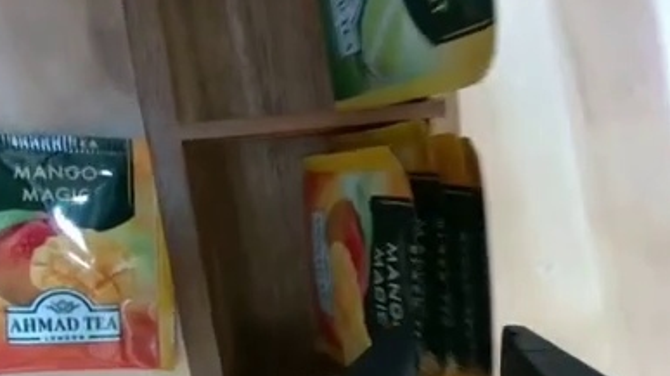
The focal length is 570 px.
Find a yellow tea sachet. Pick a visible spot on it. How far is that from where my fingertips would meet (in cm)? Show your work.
Where the fingertips would meet: pixel (467, 358), depth ≈ 10.9 cm
Yellow tea sachet: pixel (57, 271), depth ≈ 17.6 cm
Ahead = object depth - fingertip depth = 17.6 - 10.9 = 6.7 cm
Right of the fingertips ≈ -12.2 cm
Down from the fingertips ≈ -1.6 cm
Distance = √(ahead² + right² + down²) = √(6.7² + (-12.2)² + (-1.6)²) = 14.0 cm
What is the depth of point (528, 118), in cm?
20.5
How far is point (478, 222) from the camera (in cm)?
11.7
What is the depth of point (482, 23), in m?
0.123
